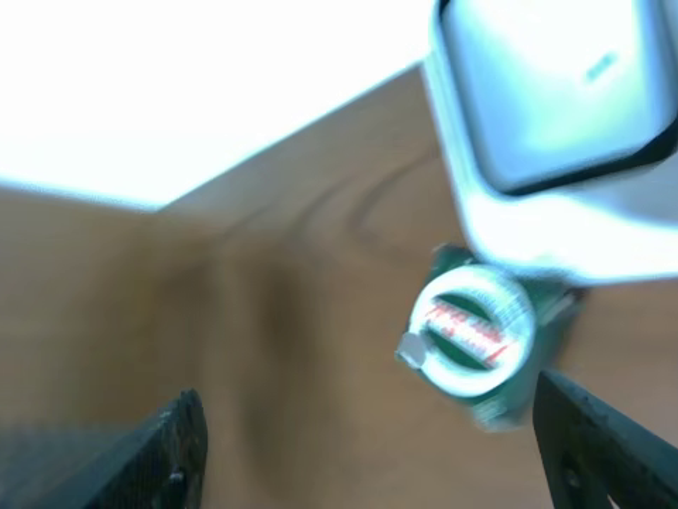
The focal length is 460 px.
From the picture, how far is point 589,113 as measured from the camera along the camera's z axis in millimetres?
132

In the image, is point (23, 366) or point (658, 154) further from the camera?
point (23, 366)

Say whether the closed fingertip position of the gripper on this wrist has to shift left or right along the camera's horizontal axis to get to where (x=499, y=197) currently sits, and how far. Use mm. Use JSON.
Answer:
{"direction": "right", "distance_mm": 54}

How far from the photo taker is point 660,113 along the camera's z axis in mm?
118

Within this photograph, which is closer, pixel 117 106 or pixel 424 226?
pixel 424 226

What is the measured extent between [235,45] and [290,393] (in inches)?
10.57

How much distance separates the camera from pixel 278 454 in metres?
0.38

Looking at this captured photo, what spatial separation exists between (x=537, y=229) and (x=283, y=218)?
295 millimetres

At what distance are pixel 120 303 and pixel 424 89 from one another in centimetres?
69.0

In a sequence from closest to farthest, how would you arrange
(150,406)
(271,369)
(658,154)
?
(658,154) → (271,369) → (150,406)

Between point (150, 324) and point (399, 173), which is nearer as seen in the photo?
point (399, 173)

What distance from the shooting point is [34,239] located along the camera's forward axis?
0.74 m

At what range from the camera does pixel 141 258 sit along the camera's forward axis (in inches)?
31.85

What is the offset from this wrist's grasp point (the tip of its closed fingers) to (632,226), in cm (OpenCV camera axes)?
(8.6, -4.3, 4.0)

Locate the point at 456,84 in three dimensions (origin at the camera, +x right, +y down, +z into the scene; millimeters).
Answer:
(44, -63, 168)

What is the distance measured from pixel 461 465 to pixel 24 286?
75.5 cm

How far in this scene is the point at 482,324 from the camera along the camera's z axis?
192mm

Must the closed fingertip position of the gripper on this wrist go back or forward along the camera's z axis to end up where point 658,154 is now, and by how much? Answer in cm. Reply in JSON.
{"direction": "forward", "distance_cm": 2.5}

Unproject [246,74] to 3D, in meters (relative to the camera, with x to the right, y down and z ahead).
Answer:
(-0.070, -0.136, 0.347)

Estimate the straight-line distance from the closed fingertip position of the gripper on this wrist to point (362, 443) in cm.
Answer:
22.5

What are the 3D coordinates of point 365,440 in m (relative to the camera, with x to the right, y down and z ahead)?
(0.017, 0.121, 0.299)

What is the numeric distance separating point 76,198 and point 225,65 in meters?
0.54

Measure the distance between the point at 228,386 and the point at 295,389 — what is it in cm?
13.8

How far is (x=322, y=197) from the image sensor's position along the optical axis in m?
0.37

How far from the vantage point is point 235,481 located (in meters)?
0.44

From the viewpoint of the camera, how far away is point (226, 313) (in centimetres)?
50.5

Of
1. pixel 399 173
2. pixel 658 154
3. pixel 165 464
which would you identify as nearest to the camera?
pixel 165 464
